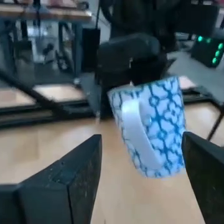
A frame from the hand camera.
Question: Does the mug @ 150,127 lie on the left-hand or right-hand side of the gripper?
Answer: right

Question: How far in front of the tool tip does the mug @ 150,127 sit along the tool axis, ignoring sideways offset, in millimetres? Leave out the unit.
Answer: 79

